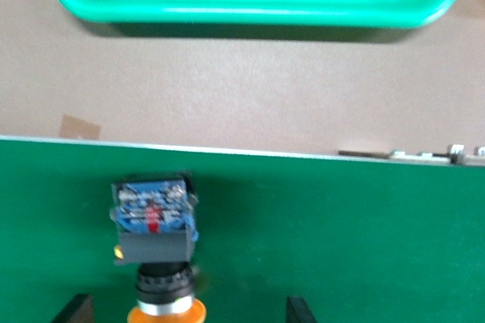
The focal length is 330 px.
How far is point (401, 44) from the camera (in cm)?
22.6
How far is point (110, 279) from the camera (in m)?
0.18
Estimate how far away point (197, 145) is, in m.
0.24
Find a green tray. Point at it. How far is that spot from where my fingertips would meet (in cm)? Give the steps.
Where the fingertips would meet: pixel (192, 304), depth ≈ 16.4 cm
Green tray: pixel (404, 3), depth ≈ 21.3 cm
Forward = object depth − fingertip depth = 21.3 − 16.4 = 4.9 cm
Right of the fingertips ≈ 13.5 cm
Down from the fingertips ≈ -17.8 cm
Total distance = √(forward² + right² + down²) = √(4.9² + 13.5² + (-17.8)²) = 22.9 cm
